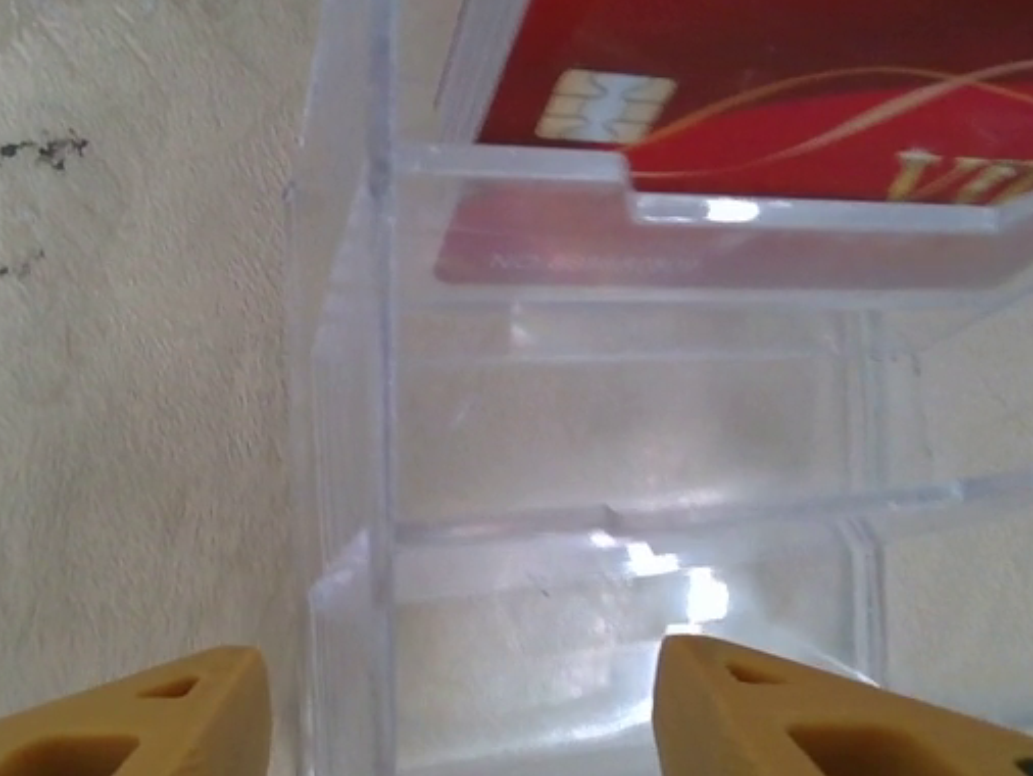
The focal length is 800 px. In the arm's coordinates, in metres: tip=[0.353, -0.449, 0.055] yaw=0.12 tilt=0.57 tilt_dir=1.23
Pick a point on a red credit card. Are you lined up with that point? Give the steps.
Red credit card: pixel (850, 50)
Spot straight below the gripper: (402, 614)
Gap right in the image ≈ 0.027 m
Gap up in the image ≈ 0.062 m
Image right, in the arm's axes = (cos(yaw), sin(yaw)) = (cos(0.12), sin(0.12)) = (0.993, 0.120)
Image up, in the arm's axes = (-sin(yaw), cos(yaw)) = (-0.120, 0.993)
Move = gap right × image right + gap up × image up = 0.027 × (0.993, 0.120) + 0.062 × (-0.120, 0.993) = (0.019, 0.065) m
Target = tip + move = (0.353, -0.449) + (0.019, 0.065) = (0.372, -0.384) m
Length of the move = √(0.019² + 0.065²) = 0.068 m
Lined up (within 0.02 m)? 0.068 ≥ 0.02, so no
